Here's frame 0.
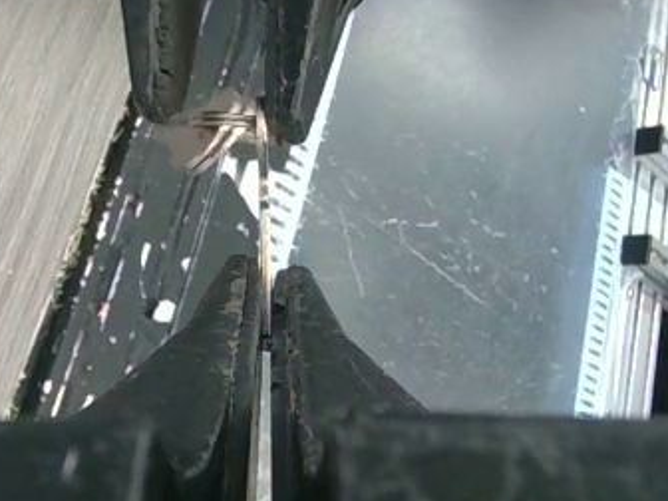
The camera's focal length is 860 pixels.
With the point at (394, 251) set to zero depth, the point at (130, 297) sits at -14.5 cm.
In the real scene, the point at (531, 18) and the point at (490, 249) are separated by 21.3 cm, point to point.
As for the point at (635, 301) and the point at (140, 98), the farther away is the point at (635, 301).
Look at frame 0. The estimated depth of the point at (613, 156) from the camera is 82.0 cm.
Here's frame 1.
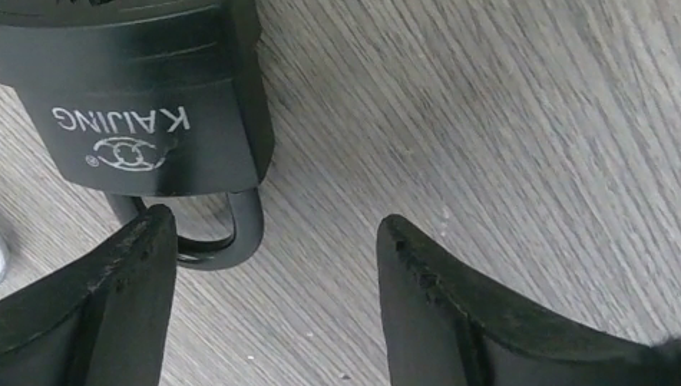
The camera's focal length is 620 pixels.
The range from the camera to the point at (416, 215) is 16.6 cm.
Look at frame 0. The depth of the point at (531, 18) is 74.1 cm.
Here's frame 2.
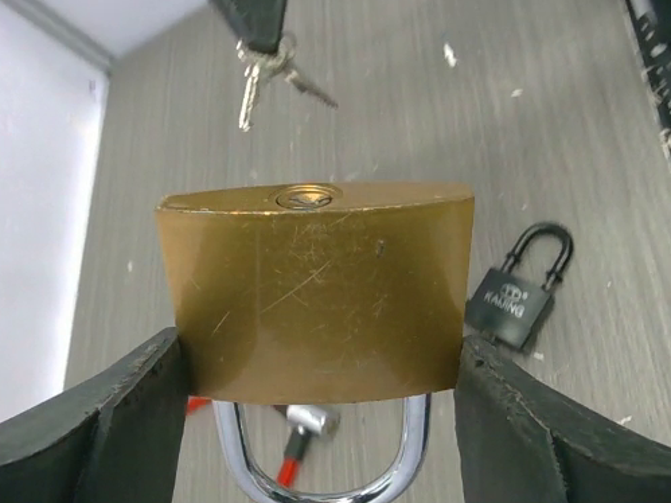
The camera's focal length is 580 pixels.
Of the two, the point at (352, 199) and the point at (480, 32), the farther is the point at (480, 32).
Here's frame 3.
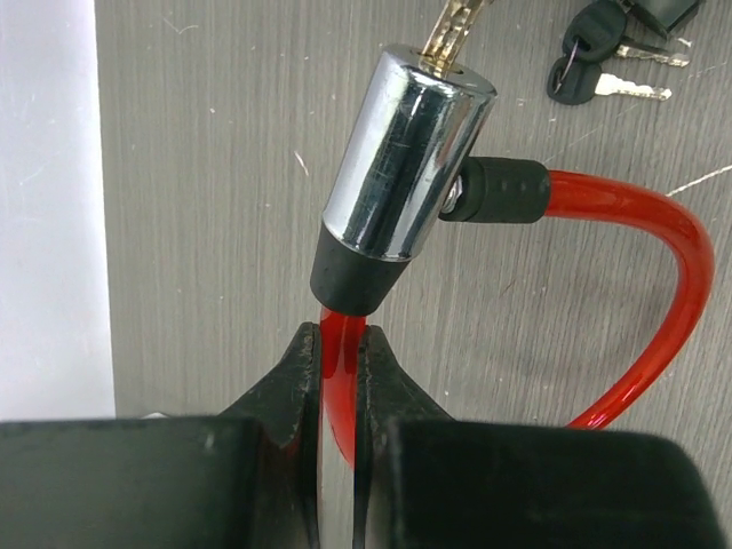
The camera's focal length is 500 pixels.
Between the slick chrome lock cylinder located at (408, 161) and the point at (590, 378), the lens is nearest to the slick chrome lock cylinder located at (408, 161).
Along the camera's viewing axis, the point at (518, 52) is 30.8 cm out.
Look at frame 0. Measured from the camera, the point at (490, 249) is 68.1 cm away.
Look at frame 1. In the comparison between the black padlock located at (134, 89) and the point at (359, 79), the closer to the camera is the black padlock located at (134, 89).
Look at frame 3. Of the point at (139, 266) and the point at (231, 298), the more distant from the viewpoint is the point at (139, 266).
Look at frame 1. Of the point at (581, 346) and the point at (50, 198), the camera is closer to the point at (581, 346).
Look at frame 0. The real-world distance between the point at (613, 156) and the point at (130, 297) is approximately 52.9 cm.
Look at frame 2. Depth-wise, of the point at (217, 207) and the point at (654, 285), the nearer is the point at (217, 207).
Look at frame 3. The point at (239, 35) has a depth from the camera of 43.4 cm.
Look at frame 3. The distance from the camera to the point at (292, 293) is 44.9 cm.
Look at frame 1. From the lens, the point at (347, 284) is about 19.0 cm away.
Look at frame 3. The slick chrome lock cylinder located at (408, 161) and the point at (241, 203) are 39.5 cm apart.
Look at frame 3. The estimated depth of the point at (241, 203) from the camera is 46.7 cm.
